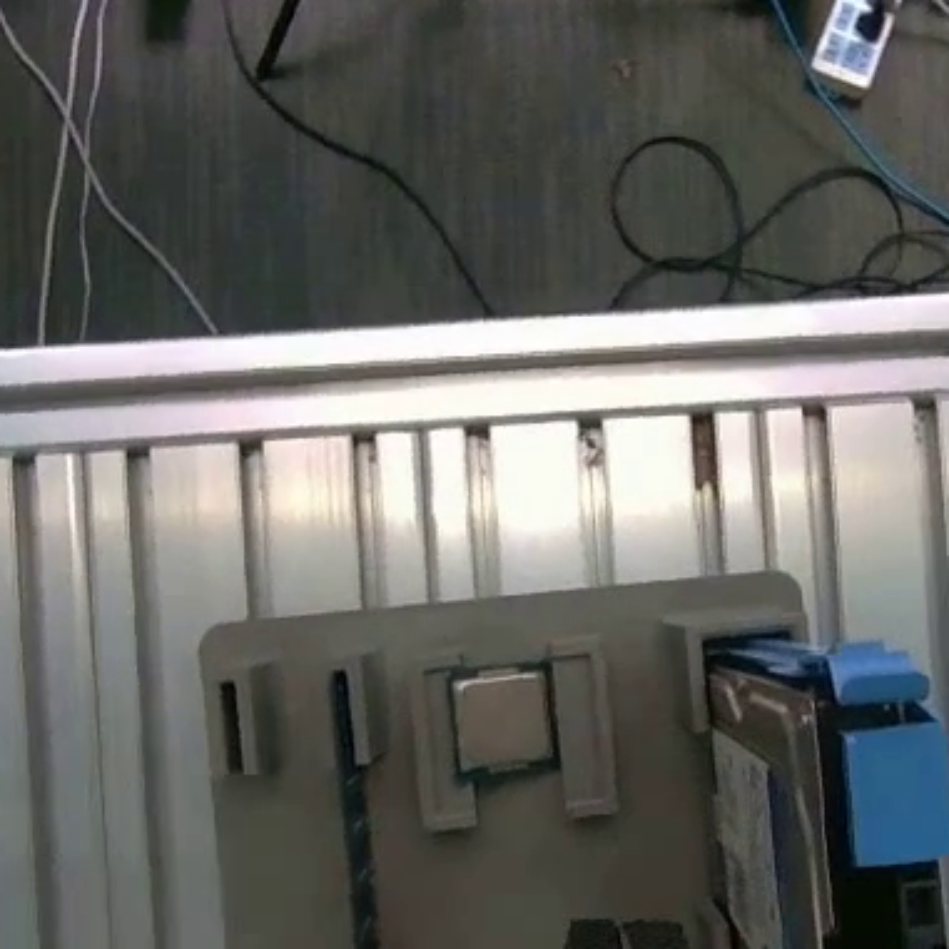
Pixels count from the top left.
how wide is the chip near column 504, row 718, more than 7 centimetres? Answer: no
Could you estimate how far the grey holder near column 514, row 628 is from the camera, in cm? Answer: approx. 33.7 centimetres
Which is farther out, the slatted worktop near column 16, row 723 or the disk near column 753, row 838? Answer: the slatted worktop
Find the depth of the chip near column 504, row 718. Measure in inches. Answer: approx. 12.9 inches
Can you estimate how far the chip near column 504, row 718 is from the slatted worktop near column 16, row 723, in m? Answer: approx. 0.172 metres
